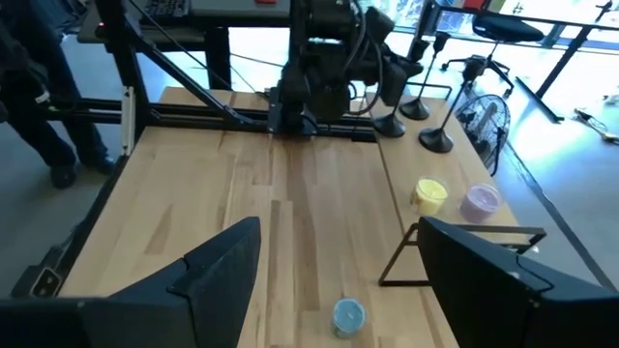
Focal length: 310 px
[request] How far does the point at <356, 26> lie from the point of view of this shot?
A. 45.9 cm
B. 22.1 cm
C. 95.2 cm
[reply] A
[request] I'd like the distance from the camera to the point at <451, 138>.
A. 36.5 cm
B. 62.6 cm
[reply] B
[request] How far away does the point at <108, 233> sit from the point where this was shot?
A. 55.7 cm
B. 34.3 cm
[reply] A
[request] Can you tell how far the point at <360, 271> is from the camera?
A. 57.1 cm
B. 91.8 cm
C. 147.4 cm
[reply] A
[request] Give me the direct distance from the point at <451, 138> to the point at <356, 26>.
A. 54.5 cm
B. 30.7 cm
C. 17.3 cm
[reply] B
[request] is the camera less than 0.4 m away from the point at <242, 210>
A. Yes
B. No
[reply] B
